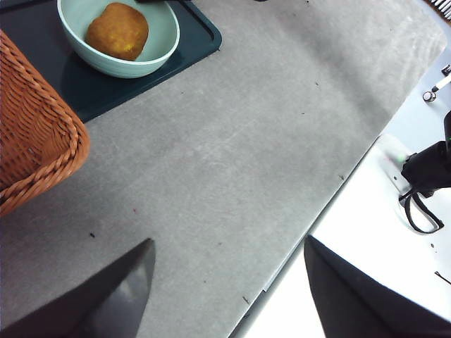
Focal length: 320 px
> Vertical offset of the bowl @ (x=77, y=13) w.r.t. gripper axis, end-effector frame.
up 0.107 m
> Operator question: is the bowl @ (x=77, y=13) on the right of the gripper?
no
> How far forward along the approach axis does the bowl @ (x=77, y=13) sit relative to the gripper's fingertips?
approx. 0.279 m
